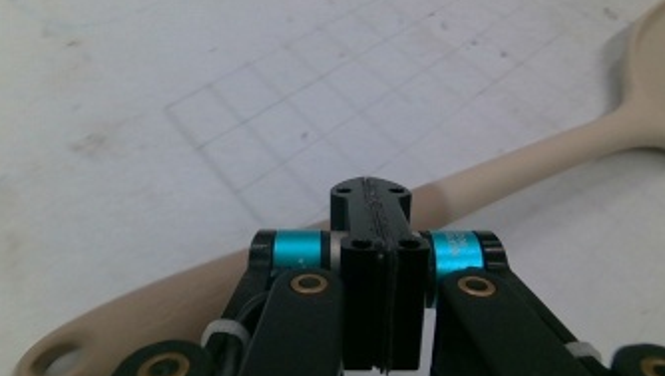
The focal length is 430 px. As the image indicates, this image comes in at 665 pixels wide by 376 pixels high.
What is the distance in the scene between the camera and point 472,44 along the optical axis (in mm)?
199

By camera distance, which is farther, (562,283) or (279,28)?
(279,28)

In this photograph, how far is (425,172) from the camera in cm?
15.9

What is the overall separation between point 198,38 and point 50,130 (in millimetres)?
69

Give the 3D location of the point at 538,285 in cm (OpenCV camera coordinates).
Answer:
(6.6, 3.1, 13.9)

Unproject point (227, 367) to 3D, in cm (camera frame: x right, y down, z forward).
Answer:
(-1.4, 2.4, 5.6)

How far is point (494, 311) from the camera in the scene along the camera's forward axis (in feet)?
0.204

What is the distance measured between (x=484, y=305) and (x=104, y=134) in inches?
5.66

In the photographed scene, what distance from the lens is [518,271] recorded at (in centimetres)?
14.2

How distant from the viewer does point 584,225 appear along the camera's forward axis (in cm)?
15.3

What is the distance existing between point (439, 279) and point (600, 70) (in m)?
0.173

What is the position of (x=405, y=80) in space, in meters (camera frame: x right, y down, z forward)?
(0.030, -0.045, 0.183)

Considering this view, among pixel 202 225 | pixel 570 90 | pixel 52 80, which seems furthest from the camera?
pixel 570 90

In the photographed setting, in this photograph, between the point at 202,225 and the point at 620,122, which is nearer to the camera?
the point at 202,225

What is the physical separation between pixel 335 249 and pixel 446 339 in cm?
2.3

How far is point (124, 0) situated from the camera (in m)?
0.194

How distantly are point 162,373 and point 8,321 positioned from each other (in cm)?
9.6

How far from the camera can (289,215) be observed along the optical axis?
0.144 metres

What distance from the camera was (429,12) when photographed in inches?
8.22

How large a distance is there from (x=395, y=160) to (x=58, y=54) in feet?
0.465

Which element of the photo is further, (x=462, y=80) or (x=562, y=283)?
(x=462, y=80)

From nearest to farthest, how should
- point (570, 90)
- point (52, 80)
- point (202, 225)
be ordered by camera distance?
point (202, 225) → point (52, 80) → point (570, 90)

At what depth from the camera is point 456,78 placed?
187 mm
